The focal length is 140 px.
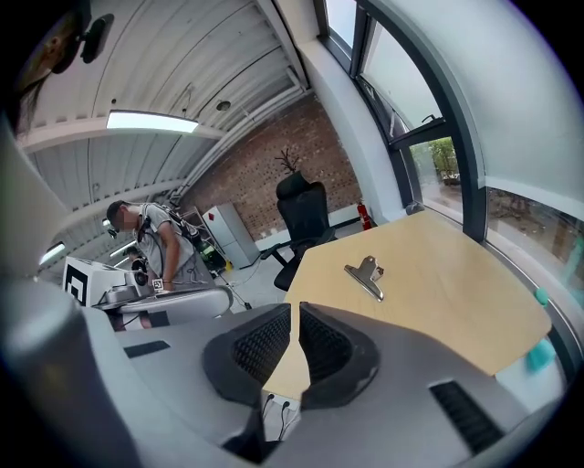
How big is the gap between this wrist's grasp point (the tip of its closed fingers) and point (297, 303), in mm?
336

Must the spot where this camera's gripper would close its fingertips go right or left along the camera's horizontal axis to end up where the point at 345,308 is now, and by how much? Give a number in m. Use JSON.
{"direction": "right", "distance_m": 0.135}

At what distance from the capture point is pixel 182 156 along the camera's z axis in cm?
225.3

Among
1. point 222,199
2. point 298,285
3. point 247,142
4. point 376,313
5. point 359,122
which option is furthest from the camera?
point 222,199

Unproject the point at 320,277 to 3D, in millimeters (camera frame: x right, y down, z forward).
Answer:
(95, 148, 469)

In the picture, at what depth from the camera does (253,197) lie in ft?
9.466

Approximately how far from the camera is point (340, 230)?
2.534 metres

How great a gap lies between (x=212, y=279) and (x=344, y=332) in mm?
1269

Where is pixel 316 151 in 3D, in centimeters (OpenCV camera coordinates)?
(40.4, -149.8, 224.2)

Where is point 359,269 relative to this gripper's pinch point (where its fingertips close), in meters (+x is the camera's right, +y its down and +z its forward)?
(0.197, 0.046, 0.267)

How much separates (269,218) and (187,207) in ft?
8.719

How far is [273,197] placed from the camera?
278.5cm

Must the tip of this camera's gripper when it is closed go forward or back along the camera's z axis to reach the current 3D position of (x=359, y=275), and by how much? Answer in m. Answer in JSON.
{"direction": "forward", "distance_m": 0.254}

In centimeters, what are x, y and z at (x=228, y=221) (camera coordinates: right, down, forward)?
(-135.5, -28.0, 272.6)

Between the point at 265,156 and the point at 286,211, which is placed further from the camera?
the point at 265,156

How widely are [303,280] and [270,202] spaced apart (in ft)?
8.324

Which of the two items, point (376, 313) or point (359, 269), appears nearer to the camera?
point (376, 313)

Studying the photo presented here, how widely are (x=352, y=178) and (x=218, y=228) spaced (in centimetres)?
282.4

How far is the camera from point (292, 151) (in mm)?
2334

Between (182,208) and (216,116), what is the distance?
2971mm

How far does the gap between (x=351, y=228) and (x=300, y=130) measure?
6.598 ft

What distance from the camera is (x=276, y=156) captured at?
2.431m

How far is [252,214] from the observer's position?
3053mm

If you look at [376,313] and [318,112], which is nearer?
[376,313]

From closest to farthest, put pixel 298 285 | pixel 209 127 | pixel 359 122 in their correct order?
pixel 298 285, pixel 359 122, pixel 209 127

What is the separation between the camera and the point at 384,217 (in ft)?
4.378

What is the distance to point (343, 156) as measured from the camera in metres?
2.170
